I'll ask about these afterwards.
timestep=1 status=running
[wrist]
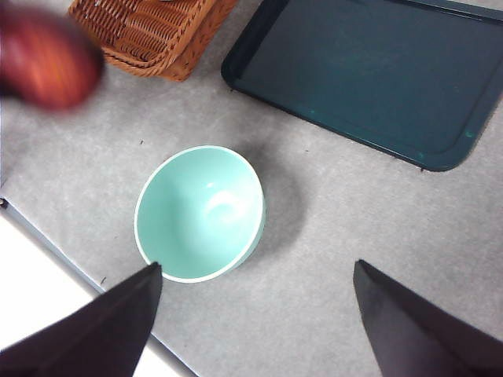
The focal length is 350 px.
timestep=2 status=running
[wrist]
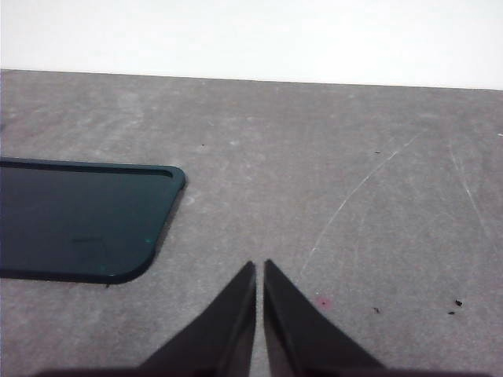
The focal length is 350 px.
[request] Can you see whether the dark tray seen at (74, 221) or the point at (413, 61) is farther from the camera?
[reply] point at (413, 61)
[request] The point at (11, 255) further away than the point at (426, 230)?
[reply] no
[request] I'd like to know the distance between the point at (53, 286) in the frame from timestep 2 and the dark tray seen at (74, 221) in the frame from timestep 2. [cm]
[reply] 7.4
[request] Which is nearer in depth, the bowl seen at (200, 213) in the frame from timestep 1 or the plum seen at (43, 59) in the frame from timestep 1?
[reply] plum
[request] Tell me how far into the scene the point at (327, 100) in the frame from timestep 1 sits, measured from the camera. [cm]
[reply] 35.2
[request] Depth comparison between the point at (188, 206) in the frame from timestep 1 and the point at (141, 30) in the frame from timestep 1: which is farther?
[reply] point at (141, 30) in the frame from timestep 1
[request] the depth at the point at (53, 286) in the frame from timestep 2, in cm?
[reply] 25.9
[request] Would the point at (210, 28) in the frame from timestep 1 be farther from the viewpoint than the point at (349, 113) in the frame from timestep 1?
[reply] yes
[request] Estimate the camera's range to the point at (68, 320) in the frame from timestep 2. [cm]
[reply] 23.6
